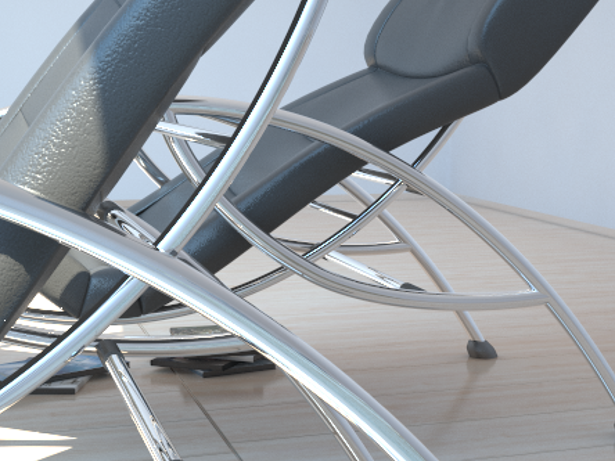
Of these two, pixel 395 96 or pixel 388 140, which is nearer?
pixel 388 140

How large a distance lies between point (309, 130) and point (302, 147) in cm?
39

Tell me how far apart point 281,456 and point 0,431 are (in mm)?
594

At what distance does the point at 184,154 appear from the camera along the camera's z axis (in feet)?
6.80

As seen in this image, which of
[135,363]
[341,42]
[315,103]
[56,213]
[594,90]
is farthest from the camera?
[341,42]

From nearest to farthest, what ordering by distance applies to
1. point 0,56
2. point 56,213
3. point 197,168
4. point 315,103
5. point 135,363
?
point 56,213
point 197,168
point 315,103
point 135,363
point 0,56

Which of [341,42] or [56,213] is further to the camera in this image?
[341,42]

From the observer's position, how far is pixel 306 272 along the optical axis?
215 cm

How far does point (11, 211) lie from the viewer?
1.06 m

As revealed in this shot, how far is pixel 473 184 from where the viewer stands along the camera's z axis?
7063 mm

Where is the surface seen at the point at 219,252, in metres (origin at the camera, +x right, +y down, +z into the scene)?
(-0.15, 0.04, 2.15)

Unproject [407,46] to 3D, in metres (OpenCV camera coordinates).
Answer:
(0.22, -0.40, 2.68)

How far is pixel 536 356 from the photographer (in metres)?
3.10

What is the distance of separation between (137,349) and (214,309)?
79 centimetres

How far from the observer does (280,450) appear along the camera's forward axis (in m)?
2.34

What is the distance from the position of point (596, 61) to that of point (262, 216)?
12.4ft

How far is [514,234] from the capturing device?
5634 mm

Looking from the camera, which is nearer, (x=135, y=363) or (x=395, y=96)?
(x=395, y=96)

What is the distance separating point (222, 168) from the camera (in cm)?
117

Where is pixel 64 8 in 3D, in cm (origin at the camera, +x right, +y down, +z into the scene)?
(-130, -119, 672)

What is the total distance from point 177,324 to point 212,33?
2482mm

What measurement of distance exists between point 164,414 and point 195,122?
4495 mm

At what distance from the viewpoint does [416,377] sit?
114 inches
